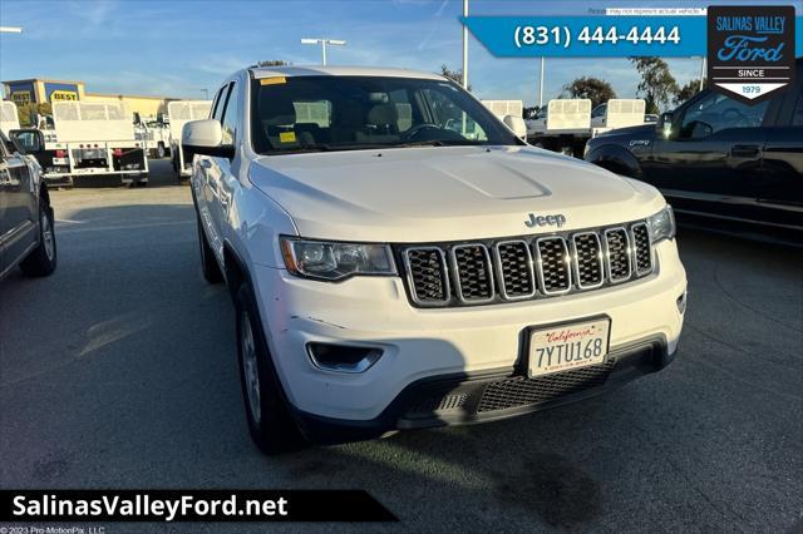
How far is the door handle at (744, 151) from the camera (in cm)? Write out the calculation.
Opposite edges: (730, 151), (759, 151)
Real span: about 27.6 cm
Span in pixels = 759 - 730 = 29 px
Focal length: about 600 px
Distance = focal length * real span / span in pixels = 600 * 27.6 / 29 = 571.0 cm
